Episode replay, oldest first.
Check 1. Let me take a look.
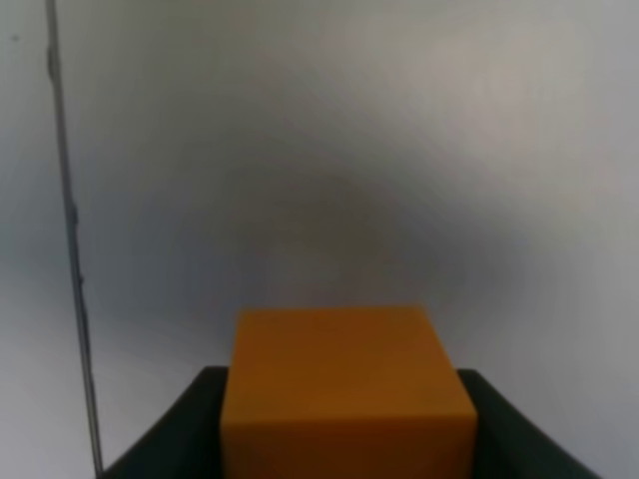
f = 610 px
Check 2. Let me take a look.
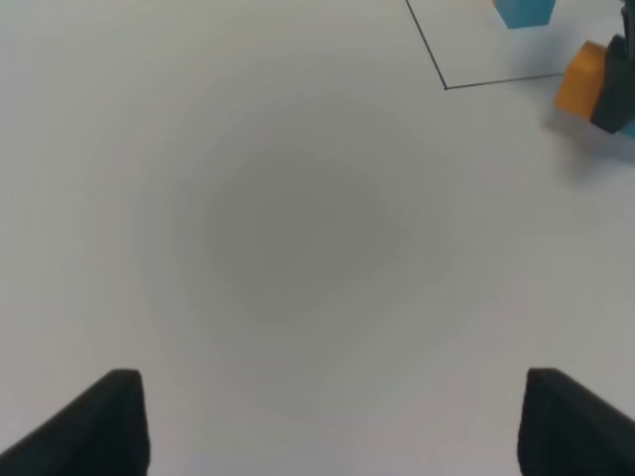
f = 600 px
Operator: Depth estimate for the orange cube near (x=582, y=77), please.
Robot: approx. 427 mm
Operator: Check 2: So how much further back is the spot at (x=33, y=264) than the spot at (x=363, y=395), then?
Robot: approx. 60 mm
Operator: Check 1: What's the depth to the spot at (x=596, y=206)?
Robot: approx. 162 mm
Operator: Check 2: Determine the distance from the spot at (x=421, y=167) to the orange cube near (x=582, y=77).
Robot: approx. 126 mm
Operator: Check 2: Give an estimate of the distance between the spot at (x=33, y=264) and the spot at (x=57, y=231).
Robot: approx. 29 mm
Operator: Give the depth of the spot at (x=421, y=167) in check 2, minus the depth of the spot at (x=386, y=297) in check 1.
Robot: 286 mm
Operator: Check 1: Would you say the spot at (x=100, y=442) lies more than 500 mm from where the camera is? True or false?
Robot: false
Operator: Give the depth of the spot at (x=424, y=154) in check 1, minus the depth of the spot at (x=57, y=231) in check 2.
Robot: -271 mm
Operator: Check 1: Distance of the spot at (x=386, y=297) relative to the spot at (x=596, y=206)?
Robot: approx. 61 mm
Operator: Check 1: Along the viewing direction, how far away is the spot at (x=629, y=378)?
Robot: approx. 183 mm
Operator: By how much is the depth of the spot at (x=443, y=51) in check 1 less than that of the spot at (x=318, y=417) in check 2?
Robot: 194 mm
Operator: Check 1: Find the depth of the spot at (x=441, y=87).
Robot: approx. 156 mm
